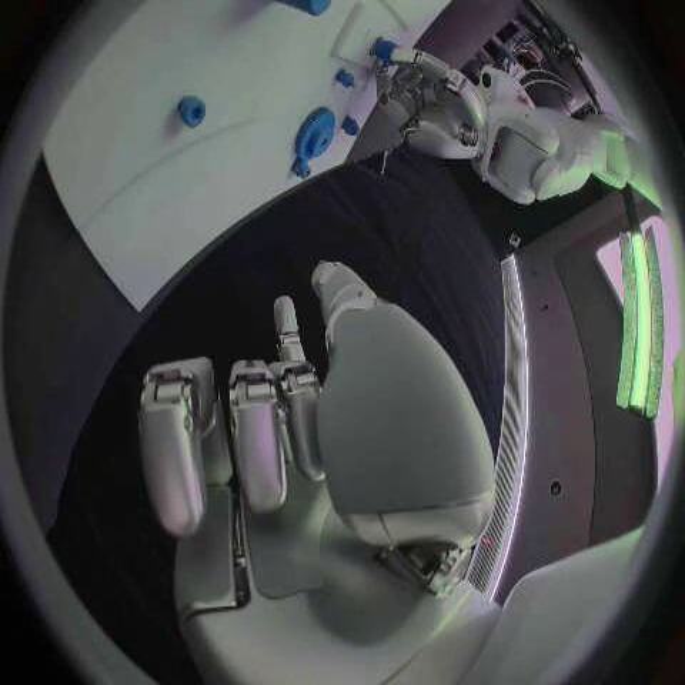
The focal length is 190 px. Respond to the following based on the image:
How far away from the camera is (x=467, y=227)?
155.9cm

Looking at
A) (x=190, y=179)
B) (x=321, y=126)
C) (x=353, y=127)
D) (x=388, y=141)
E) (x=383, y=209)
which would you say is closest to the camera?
(x=190, y=179)

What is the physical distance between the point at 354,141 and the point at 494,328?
1.704 meters

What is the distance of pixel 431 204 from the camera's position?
1262mm

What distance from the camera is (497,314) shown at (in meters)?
1.449

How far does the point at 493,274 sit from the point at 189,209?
2.419 metres

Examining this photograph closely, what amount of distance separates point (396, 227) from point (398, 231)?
0.024m

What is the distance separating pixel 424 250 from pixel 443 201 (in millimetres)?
812

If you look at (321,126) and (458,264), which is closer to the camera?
(321,126)

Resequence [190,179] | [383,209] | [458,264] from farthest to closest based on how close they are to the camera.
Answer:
[458,264] > [383,209] > [190,179]

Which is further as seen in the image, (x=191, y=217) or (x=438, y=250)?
(x=438, y=250)

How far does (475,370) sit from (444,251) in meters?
0.675

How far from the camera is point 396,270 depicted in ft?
2.819

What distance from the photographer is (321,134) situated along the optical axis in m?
0.177

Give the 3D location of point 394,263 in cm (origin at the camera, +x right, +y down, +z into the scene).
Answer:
(27.4, -30.3, 86.7)

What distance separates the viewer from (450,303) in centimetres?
104.4

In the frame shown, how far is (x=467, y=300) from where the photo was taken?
116.8 cm

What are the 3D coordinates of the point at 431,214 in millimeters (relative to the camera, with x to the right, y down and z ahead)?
(698, -757, 1208)

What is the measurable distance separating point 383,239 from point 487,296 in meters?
1.243

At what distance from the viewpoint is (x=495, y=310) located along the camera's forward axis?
1.450m

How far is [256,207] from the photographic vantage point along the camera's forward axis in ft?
0.718

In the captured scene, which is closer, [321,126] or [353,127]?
[321,126]

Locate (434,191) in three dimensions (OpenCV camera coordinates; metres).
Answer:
(0.854, -1.059, 1.370)
